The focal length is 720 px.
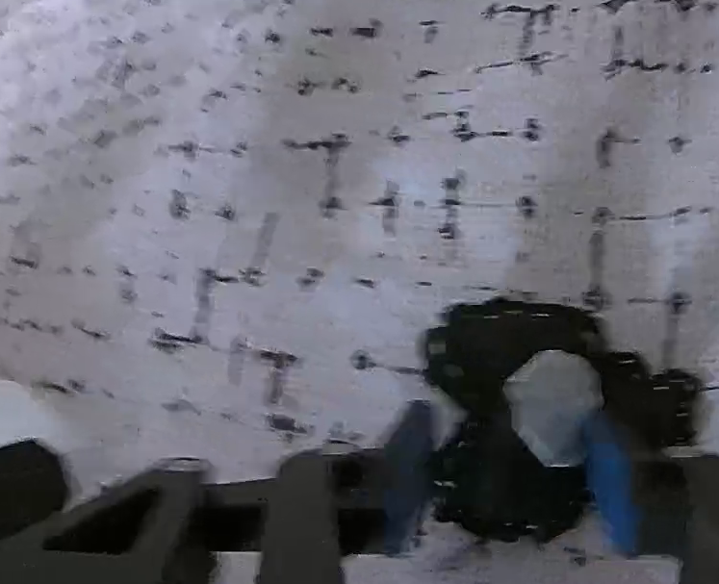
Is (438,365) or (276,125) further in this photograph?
(276,125)

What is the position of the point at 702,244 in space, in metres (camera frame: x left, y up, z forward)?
(-0.080, 0.011, 0.155)

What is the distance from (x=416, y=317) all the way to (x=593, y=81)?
80 millimetres

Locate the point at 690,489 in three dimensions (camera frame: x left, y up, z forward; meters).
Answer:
(-0.041, -0.026, 0.082)

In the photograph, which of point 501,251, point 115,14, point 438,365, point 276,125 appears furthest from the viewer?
point 115,14

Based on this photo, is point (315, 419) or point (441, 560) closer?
point (441, 560)

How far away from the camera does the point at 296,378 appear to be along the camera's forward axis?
0.641 feet

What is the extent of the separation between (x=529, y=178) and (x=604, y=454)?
9.3 centimetres

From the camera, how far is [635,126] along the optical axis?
0.566ft

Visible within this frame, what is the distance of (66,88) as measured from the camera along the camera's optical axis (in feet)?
1.136

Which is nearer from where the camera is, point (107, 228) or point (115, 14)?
point (107, 228)

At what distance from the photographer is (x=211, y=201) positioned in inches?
9.34

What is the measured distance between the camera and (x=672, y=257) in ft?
0.517

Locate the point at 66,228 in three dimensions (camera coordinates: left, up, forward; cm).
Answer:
(12.5, 2.5, 28.7)

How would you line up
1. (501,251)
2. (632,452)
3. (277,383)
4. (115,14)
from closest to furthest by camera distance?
(632,452) < (501,251) < (277,383) < (115,14)

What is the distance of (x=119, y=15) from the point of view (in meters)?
0.346

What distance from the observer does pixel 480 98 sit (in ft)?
0.644

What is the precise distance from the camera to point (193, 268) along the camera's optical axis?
0.230 m

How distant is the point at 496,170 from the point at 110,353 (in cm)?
14.5

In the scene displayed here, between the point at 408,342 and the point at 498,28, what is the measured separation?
0.098 metres

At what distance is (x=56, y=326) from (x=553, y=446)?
0.685 feet

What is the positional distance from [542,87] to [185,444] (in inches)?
5.76

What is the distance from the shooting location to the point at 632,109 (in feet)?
0.572
